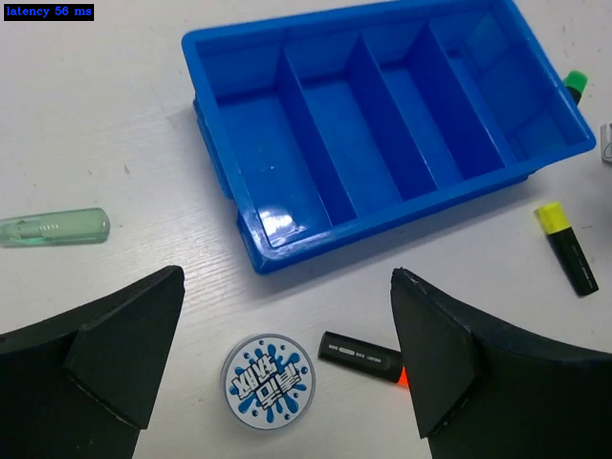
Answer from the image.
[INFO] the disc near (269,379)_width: 6.1 cm
